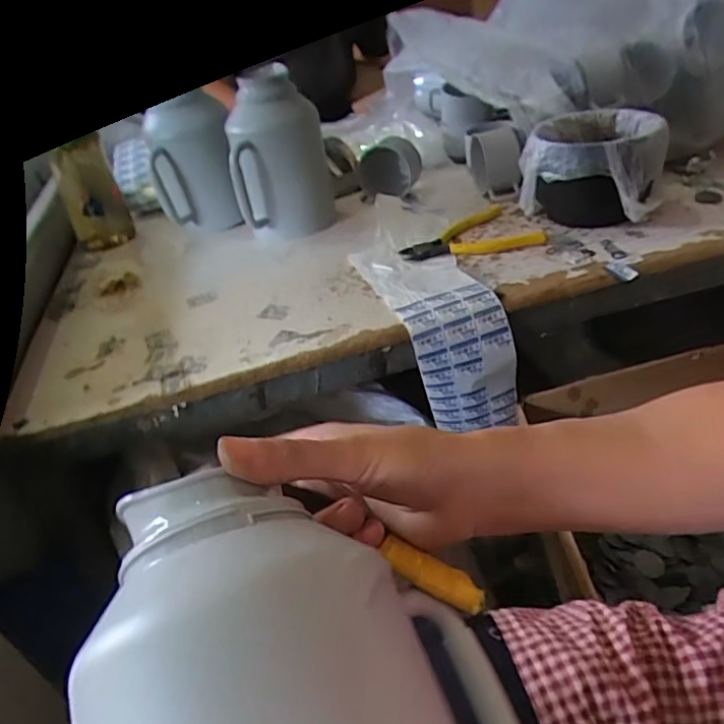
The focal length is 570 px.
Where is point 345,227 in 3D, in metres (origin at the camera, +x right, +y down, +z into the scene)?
(-0.025, -0.203, 0.863)

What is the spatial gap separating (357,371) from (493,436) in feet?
1.046

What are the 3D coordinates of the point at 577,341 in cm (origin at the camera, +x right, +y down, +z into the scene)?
(46.6, -4.5, 124.1)

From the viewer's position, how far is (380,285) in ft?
2.260

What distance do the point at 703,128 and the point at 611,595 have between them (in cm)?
64.3

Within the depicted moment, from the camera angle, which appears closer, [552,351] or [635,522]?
[635,522]

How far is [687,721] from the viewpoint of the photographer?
13.82 inches

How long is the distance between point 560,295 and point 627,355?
81.1cm

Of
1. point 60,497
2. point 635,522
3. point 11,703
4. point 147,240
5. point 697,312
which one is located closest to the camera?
point 635,522

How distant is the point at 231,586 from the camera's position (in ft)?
0.632

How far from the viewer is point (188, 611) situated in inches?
7.55

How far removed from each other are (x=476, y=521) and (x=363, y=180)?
0.761 m

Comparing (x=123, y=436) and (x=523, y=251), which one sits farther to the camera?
(x=523, y=251)

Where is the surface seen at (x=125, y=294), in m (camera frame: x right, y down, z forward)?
(-0.325, -0.093, 0.787)

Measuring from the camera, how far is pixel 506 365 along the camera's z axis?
63.5cm

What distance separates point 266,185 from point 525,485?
2.110 ft

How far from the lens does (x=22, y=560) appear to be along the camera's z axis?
63.5 centimetres

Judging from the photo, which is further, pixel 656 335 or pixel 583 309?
pixel 656 335

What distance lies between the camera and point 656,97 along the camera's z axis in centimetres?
80.5

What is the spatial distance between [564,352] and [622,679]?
96.8 centimetres

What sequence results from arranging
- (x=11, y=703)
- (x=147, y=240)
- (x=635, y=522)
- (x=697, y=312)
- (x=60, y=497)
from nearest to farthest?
(x=635, y=522), (x=11, y=703), (x=60, y=497), (x=147, y=240), (x=697, y=312)

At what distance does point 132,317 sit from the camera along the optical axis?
0.721 meters

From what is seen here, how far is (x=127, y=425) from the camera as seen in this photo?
0.574m
